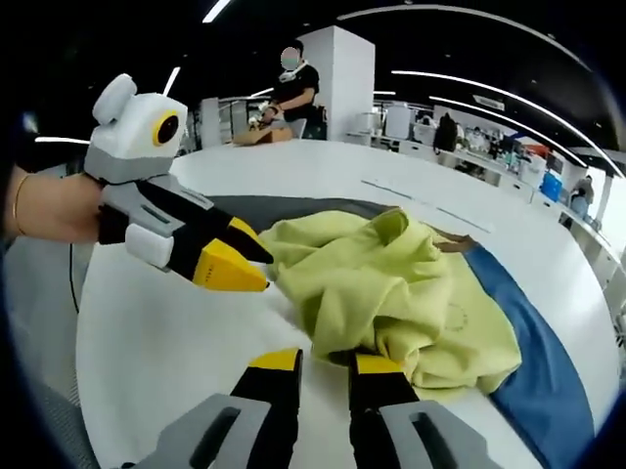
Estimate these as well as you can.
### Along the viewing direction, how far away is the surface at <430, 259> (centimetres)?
13.3cm

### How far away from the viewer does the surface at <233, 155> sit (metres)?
0.794m

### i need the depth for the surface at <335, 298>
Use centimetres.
9.4cm

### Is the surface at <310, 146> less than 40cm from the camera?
no

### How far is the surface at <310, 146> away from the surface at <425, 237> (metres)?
0.936m

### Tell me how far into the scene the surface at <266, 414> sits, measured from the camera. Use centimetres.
5.0cm

